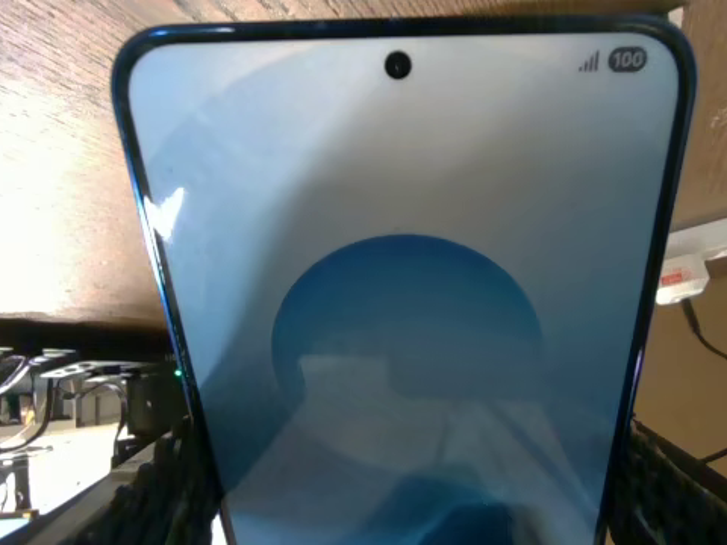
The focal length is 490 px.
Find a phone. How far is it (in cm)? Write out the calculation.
Pixel: (406, 173)
Edge pixels: (159, 283), (656, 279)
Apparent span = sqrt((656 - 159)^2 + (283 - 279)^2) = 497 px
Physical span ≈ 7.6 cm
Distance from the camera = focal length * physical span / apparent span = 490 * 7.6 / 497 = 7.5 cm
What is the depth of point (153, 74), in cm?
6.4
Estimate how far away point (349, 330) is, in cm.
7.8
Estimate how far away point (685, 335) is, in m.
0.79
